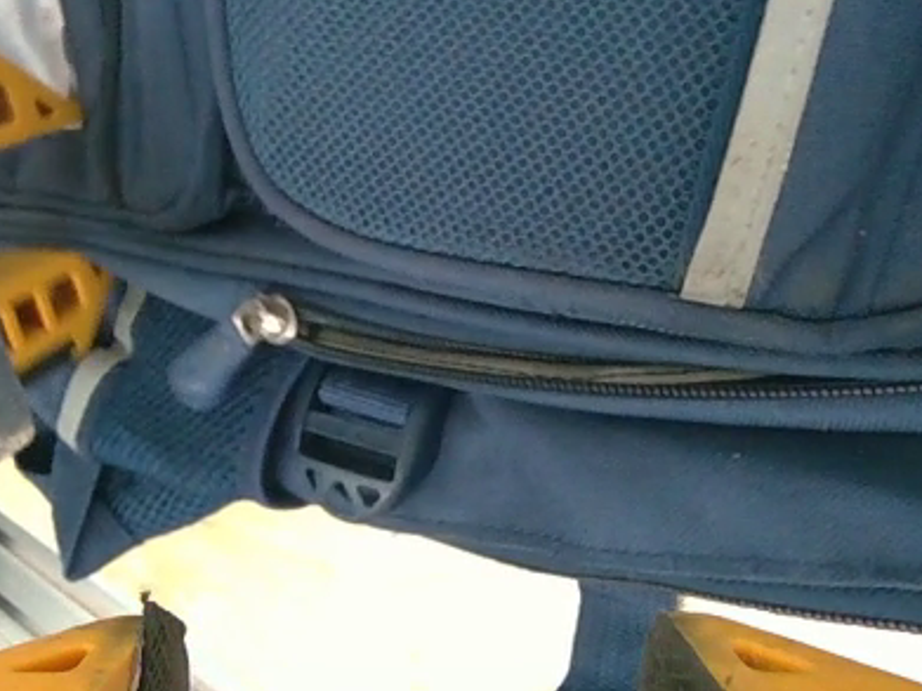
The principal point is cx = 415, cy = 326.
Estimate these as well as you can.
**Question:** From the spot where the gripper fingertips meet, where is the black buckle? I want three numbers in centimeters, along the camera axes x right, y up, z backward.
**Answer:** (-1.4, 1.1, -11.6)

